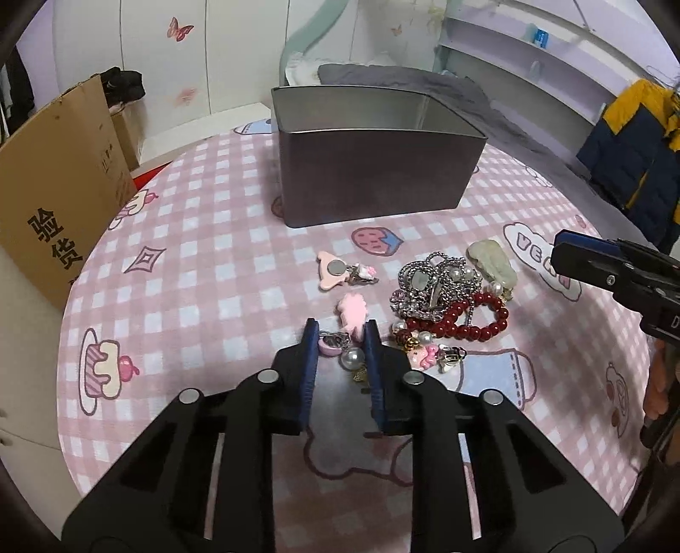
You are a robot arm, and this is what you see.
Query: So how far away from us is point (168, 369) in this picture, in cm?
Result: about 10.2cm
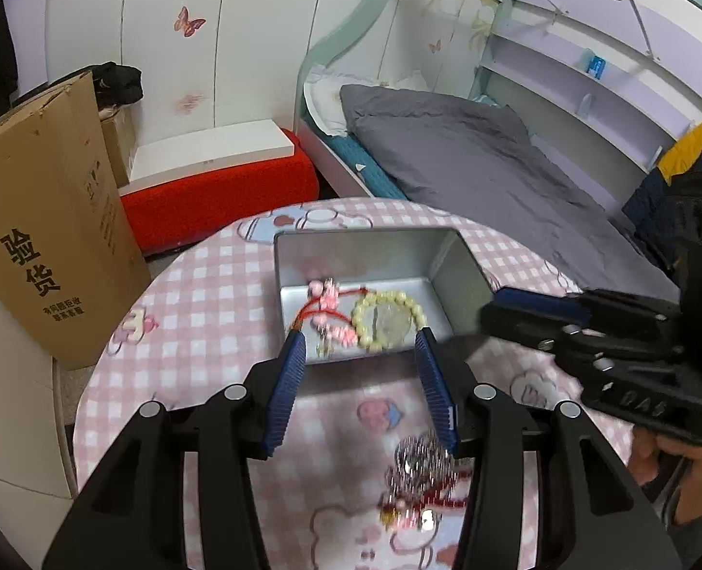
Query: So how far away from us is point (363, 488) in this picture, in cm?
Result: about 16.0cm
